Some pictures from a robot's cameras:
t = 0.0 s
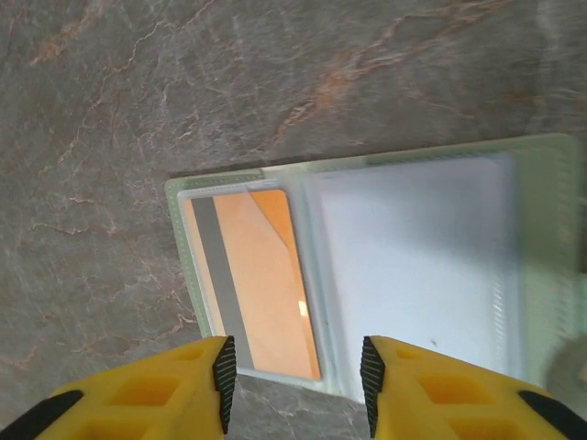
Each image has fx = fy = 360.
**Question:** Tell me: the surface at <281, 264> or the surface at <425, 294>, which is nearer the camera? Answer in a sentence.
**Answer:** Of the two, the surface at <281, 264> and the surface at <425, 294>, the one nearest the camera is the surface at <425, 294>.

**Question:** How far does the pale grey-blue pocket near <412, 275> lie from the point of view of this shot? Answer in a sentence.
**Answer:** The picture puts the pale grey-blue pocket near <412, 275> at a depth of 12.3 cm.

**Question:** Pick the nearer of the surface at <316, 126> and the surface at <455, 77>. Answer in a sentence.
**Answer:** Comparing the surface at <316, 126> and the surface at <455, 77>, the smaller distance from the camera belongs to the surface at <455, 77>.

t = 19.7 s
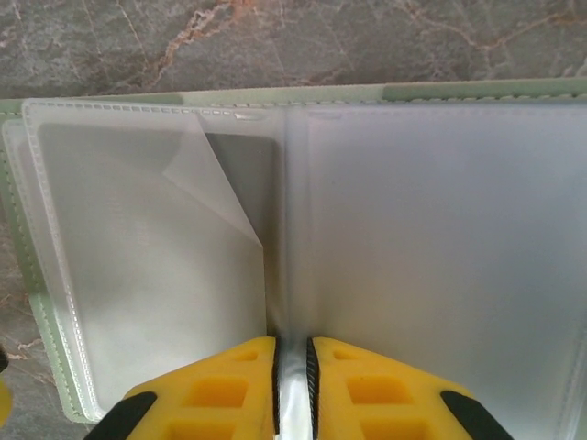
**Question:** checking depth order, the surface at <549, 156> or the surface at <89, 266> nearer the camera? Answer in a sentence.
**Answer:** Out of the surface at <549, 156> and the surface at <89, 266>, closest to the camera is the surface at <549, 156>.

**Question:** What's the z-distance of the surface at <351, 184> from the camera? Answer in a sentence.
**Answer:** The picture puts the surface at <351, 184> at a depth of 7.5 cm.

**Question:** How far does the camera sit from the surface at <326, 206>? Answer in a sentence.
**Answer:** The z-distance from the camera to the surface at <326, 206> is 7.7 cm.

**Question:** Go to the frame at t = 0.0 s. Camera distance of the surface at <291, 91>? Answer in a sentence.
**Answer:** Measured from the camera, the surface at <291, 91> is 13.1 cm away.

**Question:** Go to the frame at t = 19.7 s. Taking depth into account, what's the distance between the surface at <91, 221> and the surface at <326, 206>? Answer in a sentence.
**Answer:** The distance separating the surface at <91, 221> and the surface at <326, 206> is roughly 6.3 cm.

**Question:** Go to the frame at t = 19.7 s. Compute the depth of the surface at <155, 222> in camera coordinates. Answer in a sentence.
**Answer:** Along the camera's viewing axis, the surface at <155, 222> is 8.9 cm out.

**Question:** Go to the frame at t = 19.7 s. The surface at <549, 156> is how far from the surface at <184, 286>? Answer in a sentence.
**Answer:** The 3D distance between the surface at <184, 286> and the surface at <549, 156> comes to 8.6 cm.

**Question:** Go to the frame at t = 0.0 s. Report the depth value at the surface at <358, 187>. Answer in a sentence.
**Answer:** The distance from the camera to the surface at <358, 187> is 12.3 cm.

